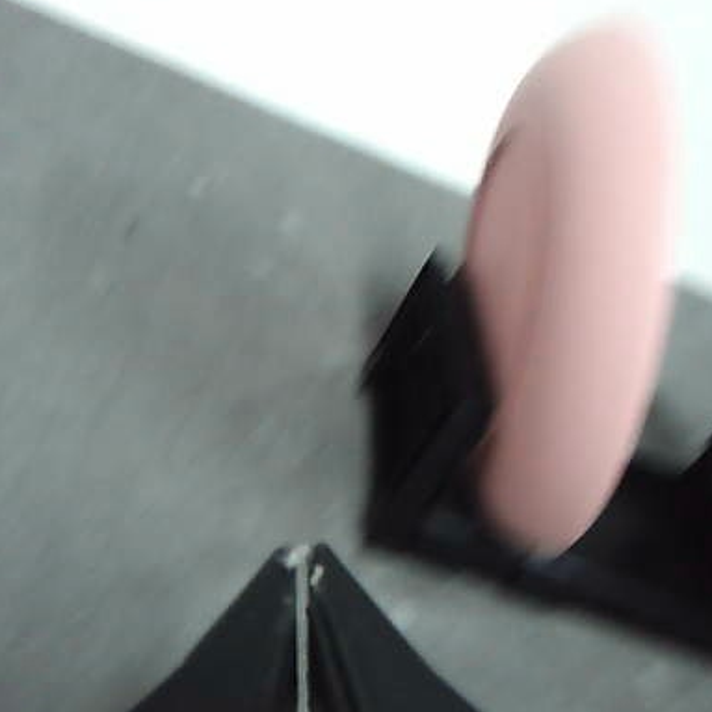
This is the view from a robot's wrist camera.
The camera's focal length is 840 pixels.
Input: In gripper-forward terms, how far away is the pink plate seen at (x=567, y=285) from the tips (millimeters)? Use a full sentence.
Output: The along-axis distance from the fingertips to the pink plate works out to 153mm.
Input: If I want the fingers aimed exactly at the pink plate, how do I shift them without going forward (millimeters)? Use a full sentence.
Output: To center the pink plate on the tool axis, the gripper moves 82mm to the right and 3mm up.
